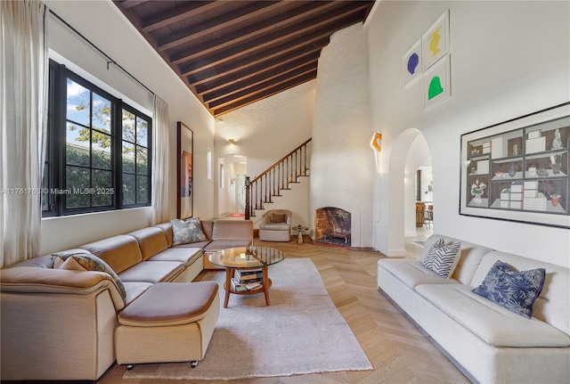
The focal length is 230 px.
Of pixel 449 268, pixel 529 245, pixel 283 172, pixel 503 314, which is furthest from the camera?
pixel 283 172

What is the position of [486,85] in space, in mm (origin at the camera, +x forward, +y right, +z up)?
(2250, 1999, 1059)

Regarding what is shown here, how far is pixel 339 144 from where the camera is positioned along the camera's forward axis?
5434 millimetres

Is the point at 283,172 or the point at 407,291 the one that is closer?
the point at 407,291

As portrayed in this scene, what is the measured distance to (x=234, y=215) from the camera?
8.98 metres

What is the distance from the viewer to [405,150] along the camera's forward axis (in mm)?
4207

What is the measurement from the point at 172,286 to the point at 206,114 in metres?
5.43

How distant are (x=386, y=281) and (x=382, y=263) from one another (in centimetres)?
23

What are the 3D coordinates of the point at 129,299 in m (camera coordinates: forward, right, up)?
(1.82, -1.25, -0.86)

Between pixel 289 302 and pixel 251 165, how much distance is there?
5.35m

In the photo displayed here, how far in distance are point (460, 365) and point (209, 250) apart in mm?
3116

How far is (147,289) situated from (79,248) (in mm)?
781

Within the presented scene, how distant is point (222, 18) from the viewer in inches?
148

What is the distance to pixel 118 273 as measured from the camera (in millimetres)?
2359

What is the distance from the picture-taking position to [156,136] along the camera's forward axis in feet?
11.9

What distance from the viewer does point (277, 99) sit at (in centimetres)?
744

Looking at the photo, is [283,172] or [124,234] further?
[283,172]

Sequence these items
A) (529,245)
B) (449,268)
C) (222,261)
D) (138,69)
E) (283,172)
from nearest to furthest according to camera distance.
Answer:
(529,245) < (449,268) < (222,261) < (138,69) < (283,172)

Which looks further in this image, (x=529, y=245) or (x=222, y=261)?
(x=222, y=261)

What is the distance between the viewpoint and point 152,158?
11.8 feet

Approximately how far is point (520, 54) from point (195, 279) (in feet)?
14.4

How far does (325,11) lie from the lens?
15.8 ft

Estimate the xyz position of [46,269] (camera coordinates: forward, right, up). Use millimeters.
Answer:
(1537, -1613, -525)
